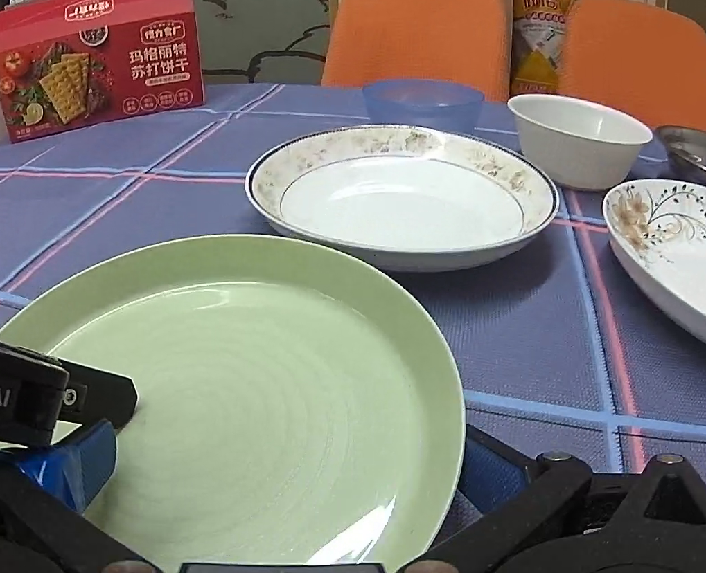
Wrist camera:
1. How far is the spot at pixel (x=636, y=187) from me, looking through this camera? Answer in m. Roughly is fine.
0.29
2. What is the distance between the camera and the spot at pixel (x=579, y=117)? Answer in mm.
394
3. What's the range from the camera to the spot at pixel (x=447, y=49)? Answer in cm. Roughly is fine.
89
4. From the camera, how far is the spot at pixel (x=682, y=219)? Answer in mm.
295
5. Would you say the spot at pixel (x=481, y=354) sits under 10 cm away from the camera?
no
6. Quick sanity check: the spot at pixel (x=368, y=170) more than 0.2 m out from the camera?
yes
